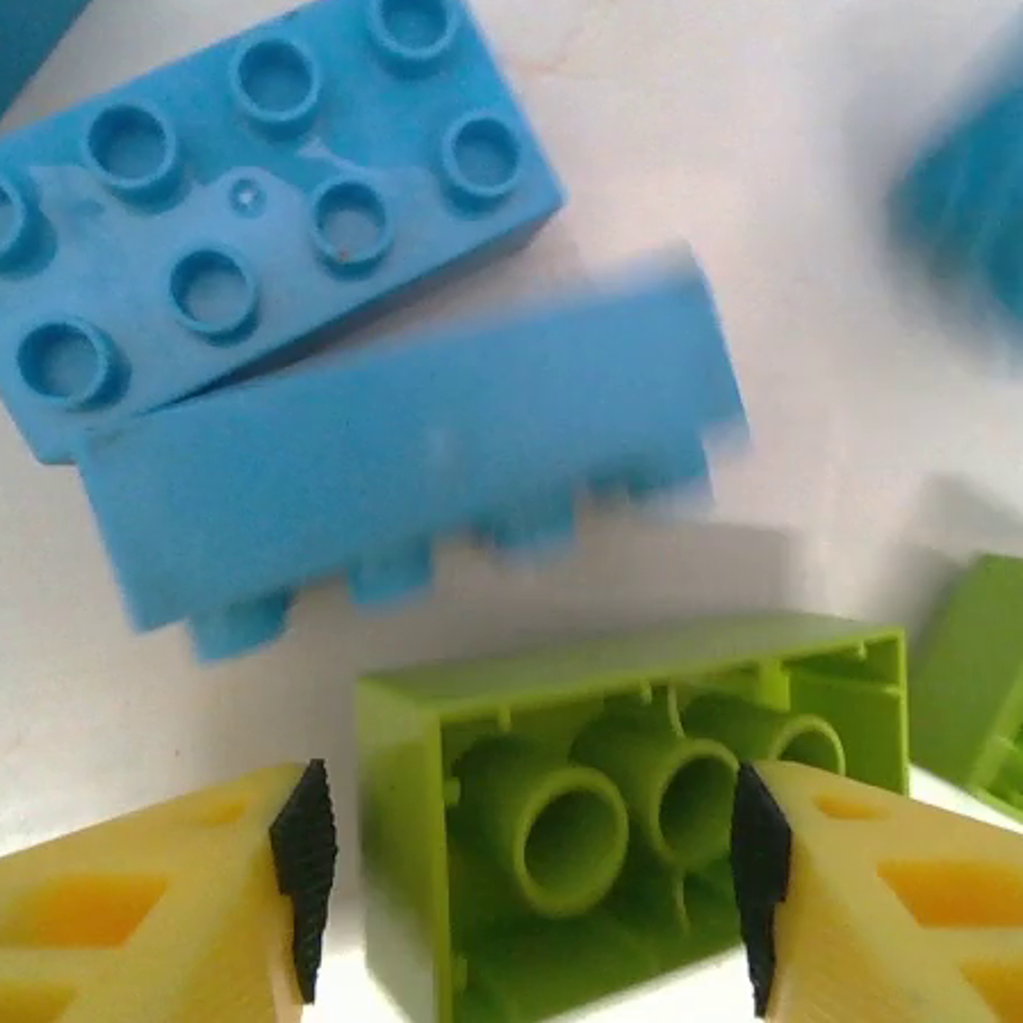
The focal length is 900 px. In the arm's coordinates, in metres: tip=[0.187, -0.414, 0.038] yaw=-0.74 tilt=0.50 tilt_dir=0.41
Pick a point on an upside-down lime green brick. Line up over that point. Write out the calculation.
Upside-down lime green brick: at (627, 796)
Going straight down, the gripper lands at: (528, 808)
Offset right in the image ≈ 0.012 m
Offset up in the image ≈ -0.001 m
Image right, in the arm's axes = (cos(yaw), sin(yaw)) = (cos(-0.74), sin(-0.74)) = (0.738, -0.674)
Image up, in the arm's axes = (-sin(yaw), cos(yaw)) = (0.674, 0.738)
Move = offset right × image right + offset up × image up = 0.012 × (0.738, -0.674) + (-0.001) × (0.674, 0.738) = (0.008, -0.009) m
New position = tip + move = (0.187, -0.414) + (0.008, -0.009) = (0.195, -0.423) m
Distance to move = √(0.008² + (-0.009)²) = 0.012 m
Lined up already (within 0.02 m)? 0.012 < 0.02, so yes
